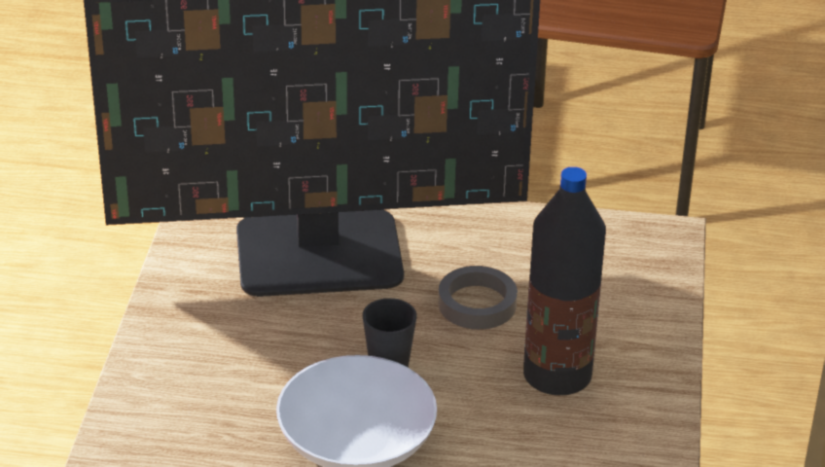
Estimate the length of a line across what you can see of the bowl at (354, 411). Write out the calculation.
Actual span ≈ 19.2 cm
Endpoints: (277, 411), (436, 411)
Apparent span = 436 − 277 = 159 px
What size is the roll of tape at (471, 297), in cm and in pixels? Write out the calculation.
Actual span ≈ 10.2 cm
Endpoints: (438, 297), (516, 297)
Apparent span = 516 − 438 = 78 px
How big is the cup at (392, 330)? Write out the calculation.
Actual span ≈ 6.1 cm
Endpoints: (364, 326), (413, 334)
Apparent span = √((413 − 364)² + (334 − 326)²) = 50 px
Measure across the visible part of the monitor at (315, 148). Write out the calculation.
Actual span ≈ 56.6 cm
Endpoints: (98, 148), (530, 148)
Apparent span = 530 − 98 = 432 px
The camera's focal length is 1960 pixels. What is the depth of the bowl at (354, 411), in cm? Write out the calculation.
Distance = focal length × actual span ÷ apparent span = 1960 × 19.2 ÷ 159 = 236.7 cm
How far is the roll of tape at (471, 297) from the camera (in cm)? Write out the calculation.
Distance = focal length × actual span ÷ apparent span = 1960 × 10.2 ÷ 78 = 256.3 cm
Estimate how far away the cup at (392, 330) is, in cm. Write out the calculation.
Distance = focal length × actual span ÷ apparent span = 1960 × 6.1 ÷ 50 = 239.1 cm
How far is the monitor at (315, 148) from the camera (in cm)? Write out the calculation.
Distance = focal length × actual span ÷ apparent span = 1960 × 56.6 ÷ 432 = 256.8 cm
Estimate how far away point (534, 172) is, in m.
4.416
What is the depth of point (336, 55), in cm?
248.5
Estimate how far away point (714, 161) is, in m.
4.460
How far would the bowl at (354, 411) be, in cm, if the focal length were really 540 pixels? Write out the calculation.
Distance = focal length × actual span ÷ apparent span = 540 × 19.2 ÷ 159 = 65.2 cm
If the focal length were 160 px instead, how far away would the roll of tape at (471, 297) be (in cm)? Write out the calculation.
Distance = focal length × actual span ÷ apparent span = 160 × 10.2 ÷ 78 = 20.9 cm
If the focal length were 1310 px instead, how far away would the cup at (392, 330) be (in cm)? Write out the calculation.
Distance = focal length × actual span ÷ apparent span = 1310 × 6.1 ÷ 50 = 159.8 cm
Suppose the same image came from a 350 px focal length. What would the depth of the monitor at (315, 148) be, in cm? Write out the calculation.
Distance = focal length × actual span ÷ apparent span = 350 × 56.6 ÷ 432 = 45.9 cm
